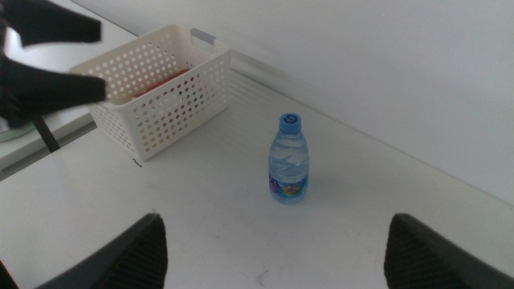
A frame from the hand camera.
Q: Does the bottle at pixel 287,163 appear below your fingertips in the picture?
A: no
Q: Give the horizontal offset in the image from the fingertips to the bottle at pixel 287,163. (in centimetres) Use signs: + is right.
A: 3.7
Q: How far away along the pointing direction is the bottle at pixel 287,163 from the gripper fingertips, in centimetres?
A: 38.6
